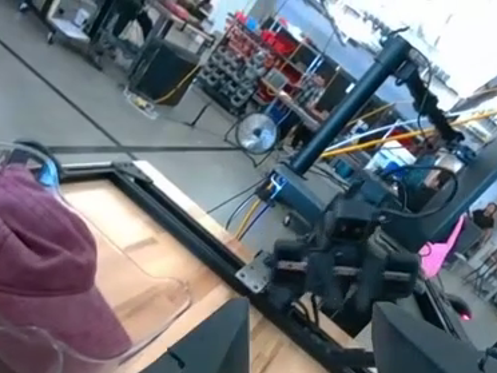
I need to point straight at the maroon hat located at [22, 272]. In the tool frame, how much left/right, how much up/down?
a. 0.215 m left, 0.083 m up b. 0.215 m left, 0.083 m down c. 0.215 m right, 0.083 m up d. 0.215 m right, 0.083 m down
b
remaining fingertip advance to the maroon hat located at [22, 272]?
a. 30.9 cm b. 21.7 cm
b
